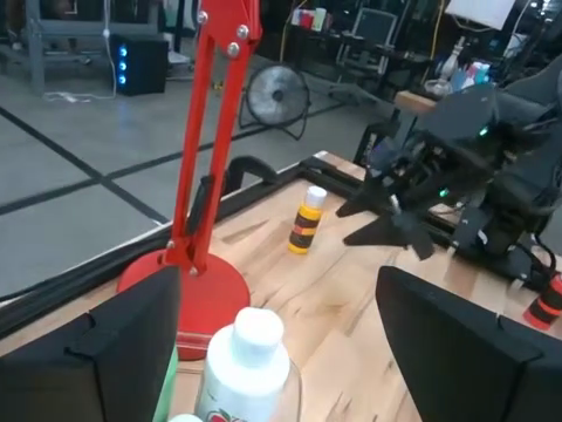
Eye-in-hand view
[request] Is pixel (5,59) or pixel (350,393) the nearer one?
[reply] pixel (350,393)
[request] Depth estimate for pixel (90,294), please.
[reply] 0.40 m
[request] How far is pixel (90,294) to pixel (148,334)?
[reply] 0.38 m
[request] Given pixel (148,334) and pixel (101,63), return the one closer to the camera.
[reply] pixel (148,334)
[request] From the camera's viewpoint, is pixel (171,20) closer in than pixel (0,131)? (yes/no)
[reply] no
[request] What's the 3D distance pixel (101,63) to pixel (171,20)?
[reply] 1.17 m
